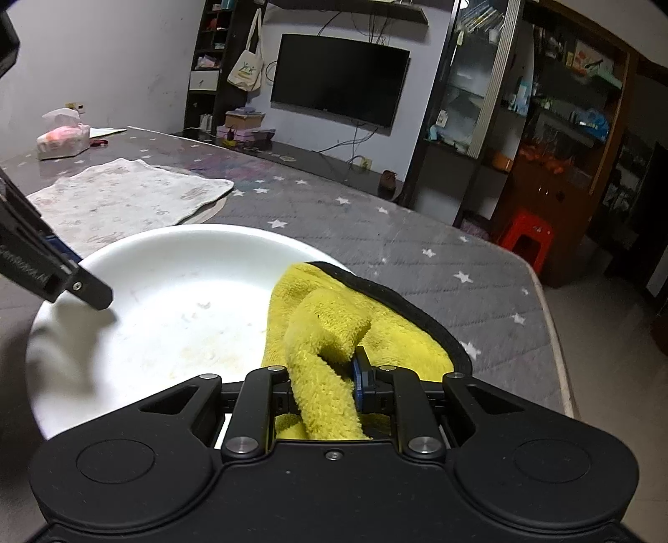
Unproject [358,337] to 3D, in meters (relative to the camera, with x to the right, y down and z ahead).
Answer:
(0.009, 0.023, 0.117)

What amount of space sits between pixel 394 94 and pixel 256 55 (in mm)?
1201

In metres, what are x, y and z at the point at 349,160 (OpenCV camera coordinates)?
(0.124, -0.895, 2.295)

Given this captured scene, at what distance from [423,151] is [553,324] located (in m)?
1.665

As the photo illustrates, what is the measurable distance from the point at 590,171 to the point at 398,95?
5.115ft

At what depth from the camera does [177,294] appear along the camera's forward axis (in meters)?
0.222

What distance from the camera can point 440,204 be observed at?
2066 mm

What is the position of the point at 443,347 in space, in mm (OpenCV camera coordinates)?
(51, 33, 137)

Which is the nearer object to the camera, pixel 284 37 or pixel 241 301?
pixel 241 301

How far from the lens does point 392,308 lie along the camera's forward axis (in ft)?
0.506

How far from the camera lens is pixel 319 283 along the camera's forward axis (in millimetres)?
177

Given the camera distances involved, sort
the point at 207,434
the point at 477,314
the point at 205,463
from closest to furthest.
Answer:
the point at 205,463
the point at 207,434
the point at 477,314

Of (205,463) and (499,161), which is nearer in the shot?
(205,463)

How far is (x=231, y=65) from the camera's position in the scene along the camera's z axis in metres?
2.017

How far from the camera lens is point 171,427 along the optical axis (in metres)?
0.056

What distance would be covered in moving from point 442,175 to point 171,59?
230.9cm

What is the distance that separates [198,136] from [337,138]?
1179 mm

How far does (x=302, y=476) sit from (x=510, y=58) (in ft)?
6.586

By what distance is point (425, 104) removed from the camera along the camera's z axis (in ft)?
6.180

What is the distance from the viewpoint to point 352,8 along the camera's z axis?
1619 millimetres

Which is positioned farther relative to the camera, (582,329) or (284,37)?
(284,37)

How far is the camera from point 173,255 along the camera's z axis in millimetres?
231

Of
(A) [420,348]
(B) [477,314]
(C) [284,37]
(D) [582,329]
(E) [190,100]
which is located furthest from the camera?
(E) [190,100]
